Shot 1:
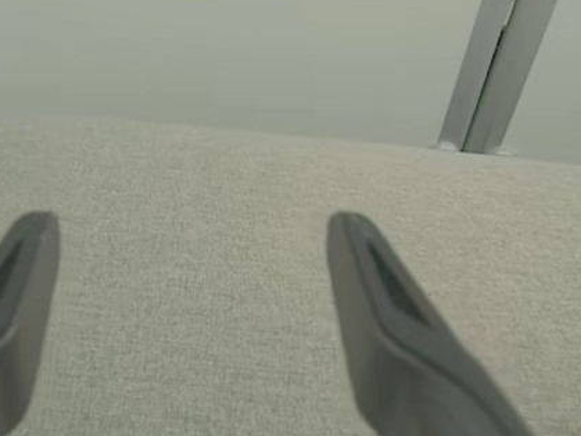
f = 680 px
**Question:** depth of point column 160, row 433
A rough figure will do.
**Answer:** I'd say 235 millimeters.

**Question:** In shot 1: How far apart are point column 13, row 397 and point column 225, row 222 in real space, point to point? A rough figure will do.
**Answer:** 272 millimeters

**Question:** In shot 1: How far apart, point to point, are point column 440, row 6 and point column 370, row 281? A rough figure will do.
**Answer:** It comes to 689 millimeters.

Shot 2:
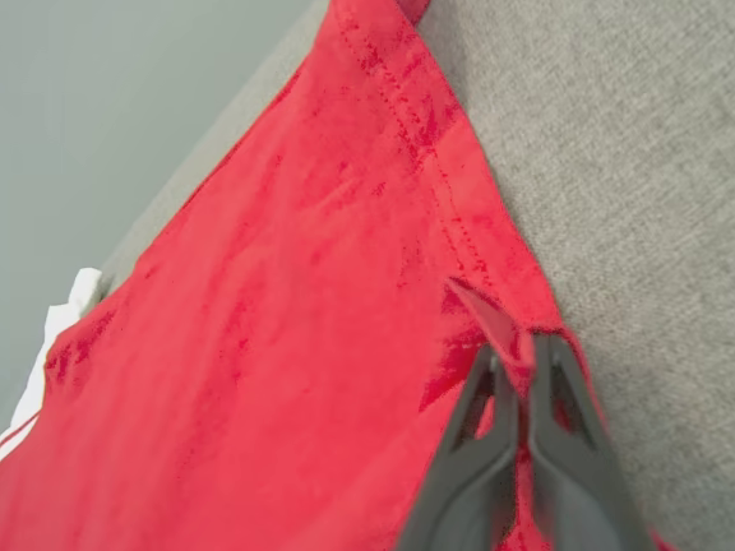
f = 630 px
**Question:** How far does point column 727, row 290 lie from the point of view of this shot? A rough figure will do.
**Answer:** About 98 millimeters.

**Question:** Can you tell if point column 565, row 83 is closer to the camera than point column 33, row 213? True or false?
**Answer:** True

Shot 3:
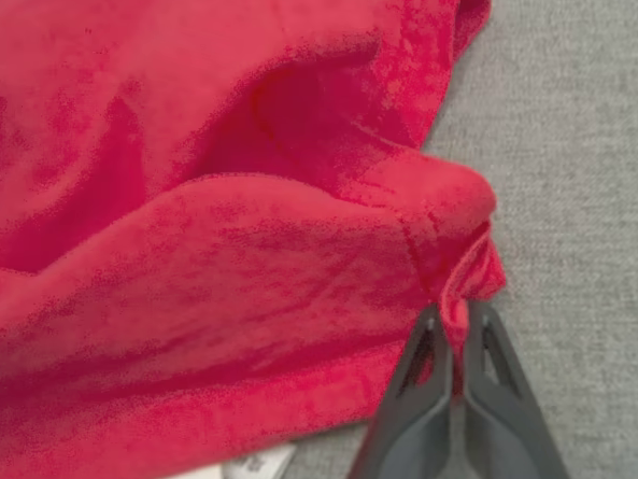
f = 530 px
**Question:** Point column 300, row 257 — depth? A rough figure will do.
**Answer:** It's about 96 millimeters away.

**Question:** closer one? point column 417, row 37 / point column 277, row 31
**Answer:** Point column 277, row 31.

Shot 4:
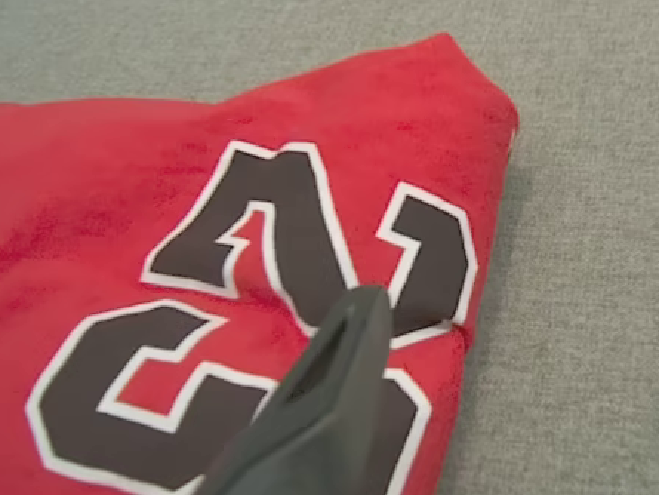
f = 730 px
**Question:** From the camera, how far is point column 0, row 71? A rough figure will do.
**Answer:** Looks like 343 millimeters.

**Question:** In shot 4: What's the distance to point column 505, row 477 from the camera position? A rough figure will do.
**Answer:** Around 156 millimeters.

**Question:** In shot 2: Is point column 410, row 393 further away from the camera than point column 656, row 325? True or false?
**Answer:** True

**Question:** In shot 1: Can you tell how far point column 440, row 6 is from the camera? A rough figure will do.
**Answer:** It's roughly 728 millimeters from the lens.

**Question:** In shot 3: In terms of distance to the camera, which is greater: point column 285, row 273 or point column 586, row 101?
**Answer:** Point column 586, row 101, I'd say.

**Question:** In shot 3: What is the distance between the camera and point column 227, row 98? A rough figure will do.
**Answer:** Looks like 99 millimeters.

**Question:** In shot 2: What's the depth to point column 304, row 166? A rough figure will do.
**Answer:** I'd say 193 millimeters.

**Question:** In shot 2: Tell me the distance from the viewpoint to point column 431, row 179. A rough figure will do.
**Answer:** 167 millimeters, roughly.

